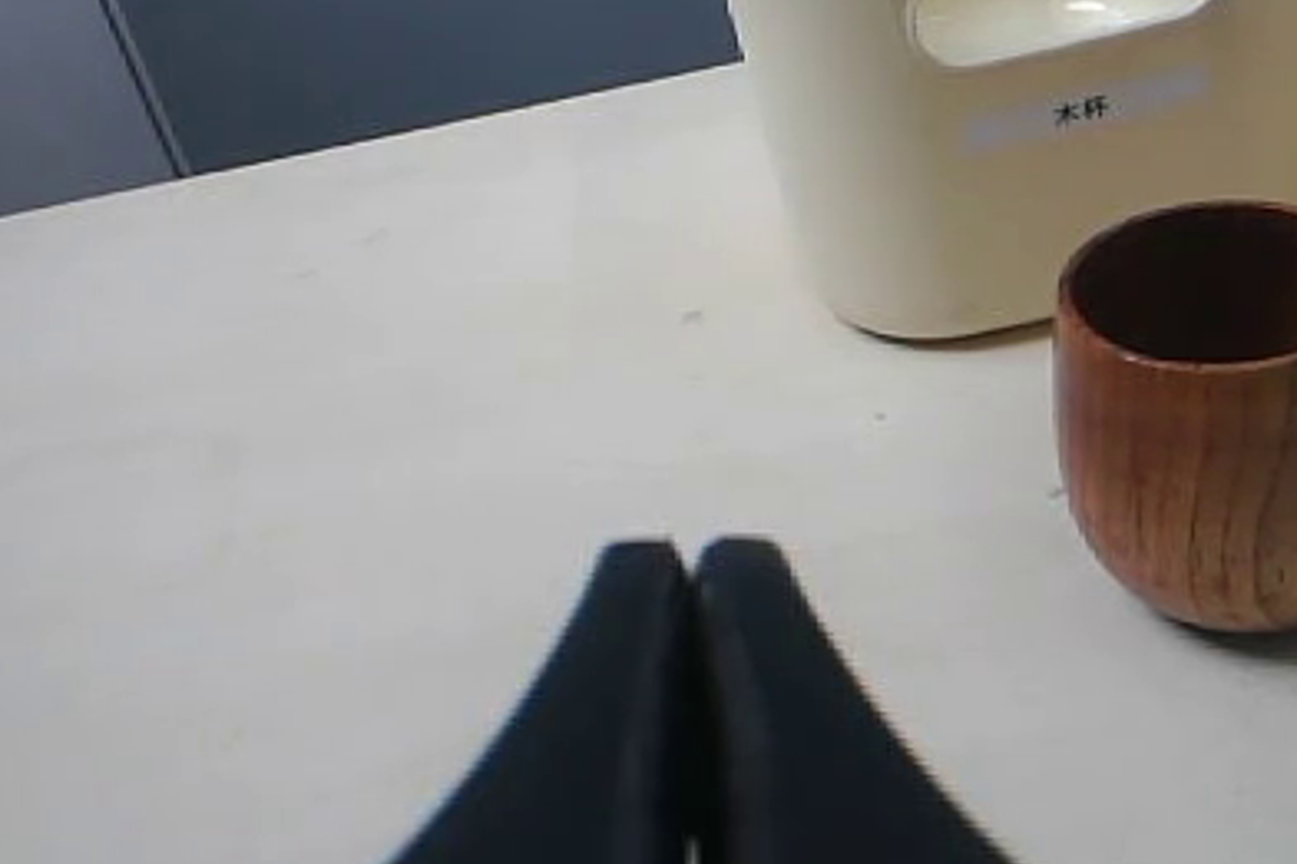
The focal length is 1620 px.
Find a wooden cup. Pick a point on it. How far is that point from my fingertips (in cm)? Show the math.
Where the fingertips would meet: pixel (691, 665), depth ≈ 12.0 cm
Wooden cup: pixel (1242, 412), depth ≈ 33.7 cm
Forward = object depth - fingertip depth = 33.7 - 12.0 = 21.7 cm
Right of the fingertips ≈ 11.7 cm
Down from the fingertips ≈ 0.5 cm
Total distance = √(forward² + right² + down²) = √(21.7² + 11.7² + 0.5²) = 24.7 cm
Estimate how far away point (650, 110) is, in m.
0.718
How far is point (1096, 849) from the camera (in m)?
0.340
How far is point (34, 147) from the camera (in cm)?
110.1
